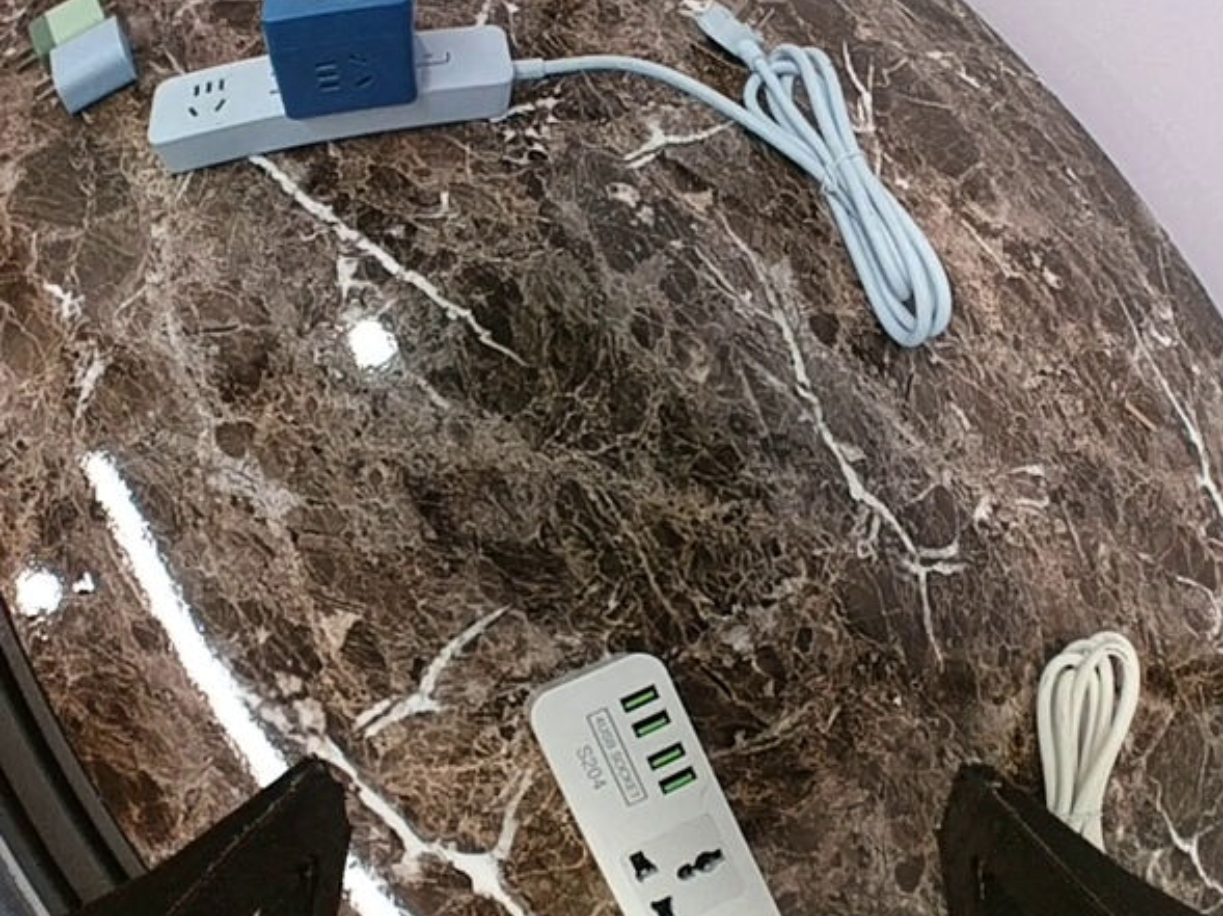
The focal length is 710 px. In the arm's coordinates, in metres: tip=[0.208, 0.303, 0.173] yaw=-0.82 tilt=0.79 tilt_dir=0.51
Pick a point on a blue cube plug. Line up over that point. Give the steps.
Blue cube plug: at (339, 25)
Spot straight below the gripper: (552, 735)
Gap right in the picture ≈ -0.100 m
Gap up in the picture ≈ 0.241 m
Picture right, in the arm's axes = (cos(yaw), sin(yaw)) = (cos(-0.82), sin(-0.82)) = (0.682, -0.731)
Picture up, in the arm's axes = (-sin(yaw), cos(yaw)) = (0.731, 0.682)
Move = gap right · picture right + gap up · picture up = -0.100 · (0.682, -0.731) + 0.241 · (0.731, 0.682) = (0.108, 0.237) m
Goal = tip + move = (0.208, 0.303) + (0.108, 0.237) = (0.316, 0.540) m
Distance to move = √(0.108² + 0.237²) = 0.260 m
Already lined up (within 0.02 m)? 0.260 ≥ 0.02, so no
